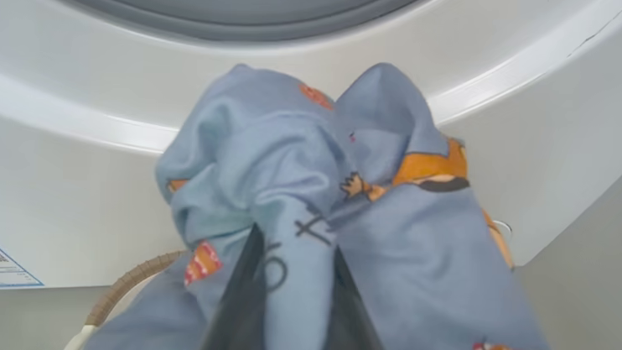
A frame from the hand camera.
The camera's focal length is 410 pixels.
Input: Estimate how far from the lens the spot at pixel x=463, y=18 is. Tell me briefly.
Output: The camera is 22.0 centimeters from the spot at pixel x=463, y=18.
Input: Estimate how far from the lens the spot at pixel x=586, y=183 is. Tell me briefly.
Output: The camera is 33.5 centimeters from the spot at pixel x=586, y=183.
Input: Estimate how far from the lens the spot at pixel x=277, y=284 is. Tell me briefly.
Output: The camera is 7.4 centimeters from the spot at pixel x=277, y=284.
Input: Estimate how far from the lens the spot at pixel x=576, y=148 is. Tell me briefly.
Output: The camera is 29.6 centimeters from the spot at pixel x=576, y=148.
